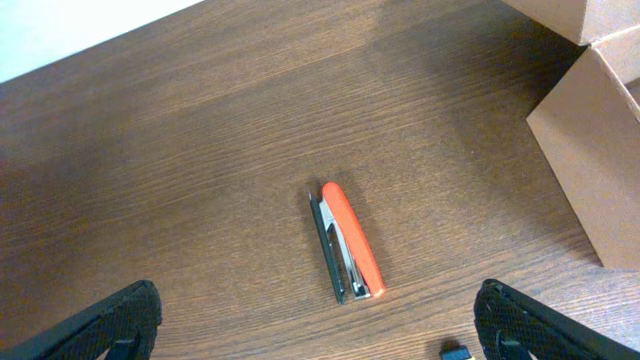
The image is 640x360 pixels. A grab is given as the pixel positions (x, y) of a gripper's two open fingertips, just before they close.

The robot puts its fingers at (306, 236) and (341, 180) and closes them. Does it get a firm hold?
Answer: Yes

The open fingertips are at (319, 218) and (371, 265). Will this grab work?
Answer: No

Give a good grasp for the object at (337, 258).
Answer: [[311, 251], [377, 230]]

